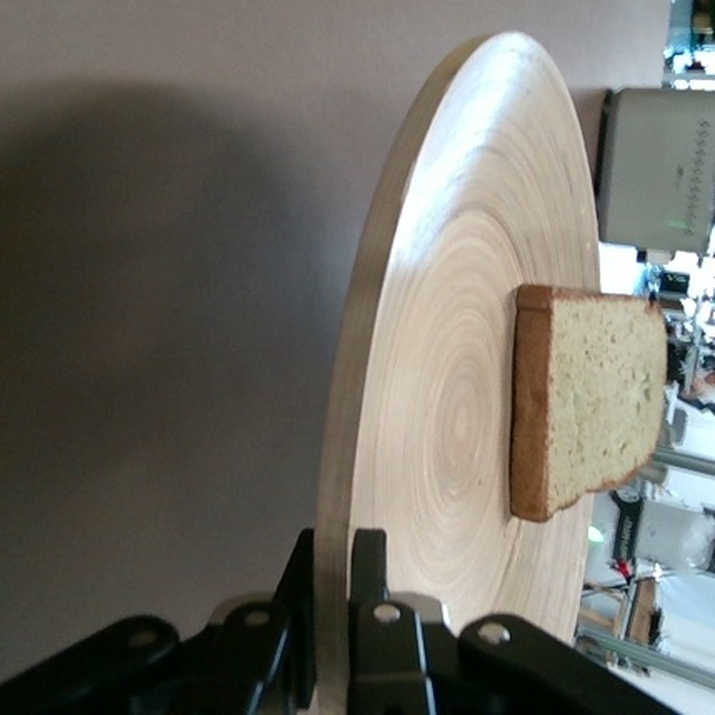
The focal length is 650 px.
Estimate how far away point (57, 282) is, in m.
0.220
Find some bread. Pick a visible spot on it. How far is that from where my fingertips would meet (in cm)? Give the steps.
Where the fingertips would meet: at (341, 566), depth ≈ 16.4 cm
Bread: at (589, 349), depth ≈ 32.2 cm
Forward = object depth − fingertip depth = 32.2 − 16.4 = 15.8 cm
Right of the fingertips ≈ 11.4 cm
Down from the fingertips ≈ -4.9 cm
Distance = √(forward² + right² + down²) = √(15.8² + 11.4² + (-4.9)²) = 20.1 cm
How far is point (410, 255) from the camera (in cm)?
19.9
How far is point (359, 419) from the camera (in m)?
0.138
